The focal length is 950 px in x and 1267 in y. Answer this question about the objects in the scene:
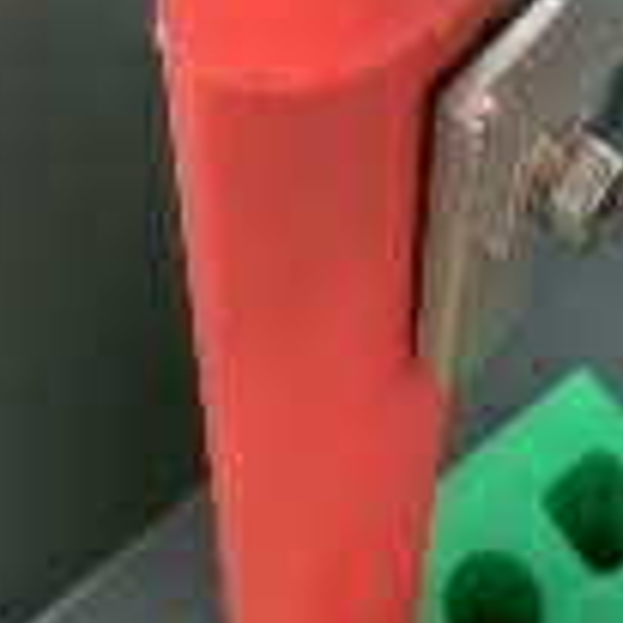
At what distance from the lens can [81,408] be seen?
0.297m

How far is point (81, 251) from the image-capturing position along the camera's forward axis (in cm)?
28.4

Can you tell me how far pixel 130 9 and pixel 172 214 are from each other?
4.9 cm

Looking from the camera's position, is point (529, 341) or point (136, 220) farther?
point (529, 341)

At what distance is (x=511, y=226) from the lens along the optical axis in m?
0.117

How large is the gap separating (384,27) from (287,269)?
2.7 cm

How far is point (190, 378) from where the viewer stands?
1.041 ft

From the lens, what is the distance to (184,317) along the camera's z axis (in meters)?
0.310

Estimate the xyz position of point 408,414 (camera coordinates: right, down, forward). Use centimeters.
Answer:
(1.5, 1.2, 14.6)

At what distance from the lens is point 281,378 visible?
13.4cm

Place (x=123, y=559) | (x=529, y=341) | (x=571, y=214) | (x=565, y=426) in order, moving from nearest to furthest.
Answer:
(x=571, y=214) < (x=565, y=426) < (x=123, y=559) < (x=529, y=341)

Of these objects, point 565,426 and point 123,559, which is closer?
point 565,426

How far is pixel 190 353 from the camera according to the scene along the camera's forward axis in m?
0.315

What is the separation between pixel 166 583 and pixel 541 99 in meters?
0.231

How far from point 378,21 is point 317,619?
0.295 feet

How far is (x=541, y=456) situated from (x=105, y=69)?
0.150 m

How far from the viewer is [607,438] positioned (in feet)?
0.899

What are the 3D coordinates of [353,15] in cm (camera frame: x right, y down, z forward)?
(0.5, -2.5, 11.0)

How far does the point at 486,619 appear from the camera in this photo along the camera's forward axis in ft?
0.891

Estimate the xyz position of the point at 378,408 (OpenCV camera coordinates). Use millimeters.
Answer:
(10, 11, 141)

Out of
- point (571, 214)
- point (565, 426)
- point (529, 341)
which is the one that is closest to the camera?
point (571, 214)

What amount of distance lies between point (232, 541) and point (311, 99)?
0.250 feet
